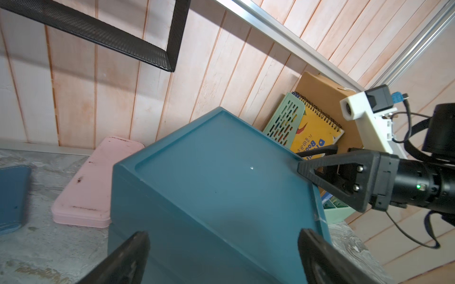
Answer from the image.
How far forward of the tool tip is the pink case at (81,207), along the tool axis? 12.2 cm
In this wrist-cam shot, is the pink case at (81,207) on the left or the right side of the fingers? Left
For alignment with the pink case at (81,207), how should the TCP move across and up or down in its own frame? Left: 22.7 cm / down: 11.0 cm
